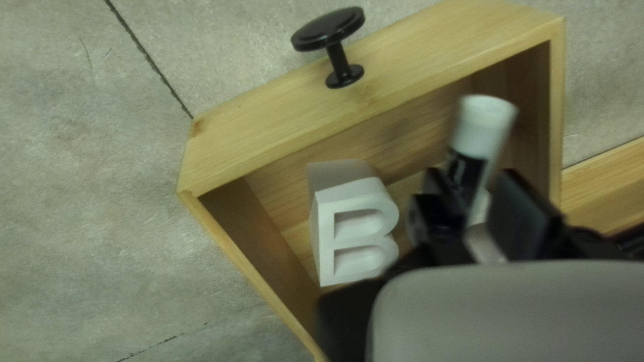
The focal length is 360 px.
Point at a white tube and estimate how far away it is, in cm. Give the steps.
Pixel: (488, 113)
Edges: (449, 151), (494, 165)
Span in the image = sqrt((494 - 449)^2 + (165 - 151)^2) = 47 px
Physical span ≈ 1.7 cm
Distance = focal length * physical span / span in the image = 360 * 1.7 / 47 = 13.0 cm
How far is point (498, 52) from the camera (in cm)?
12.8
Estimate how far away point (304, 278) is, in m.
0.248
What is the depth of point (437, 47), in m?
0.143
